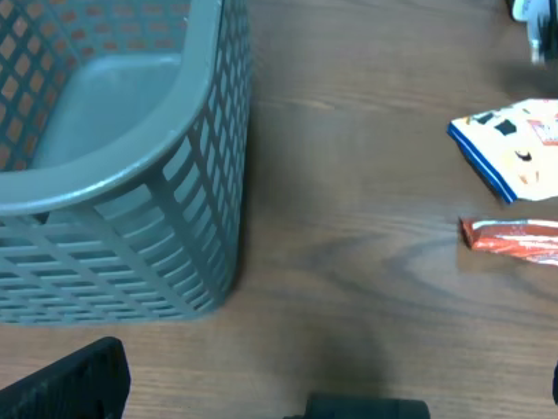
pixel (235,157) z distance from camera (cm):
40.1
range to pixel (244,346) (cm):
41.4
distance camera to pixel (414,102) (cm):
55.2
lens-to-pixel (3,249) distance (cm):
27.3
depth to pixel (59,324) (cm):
43.7
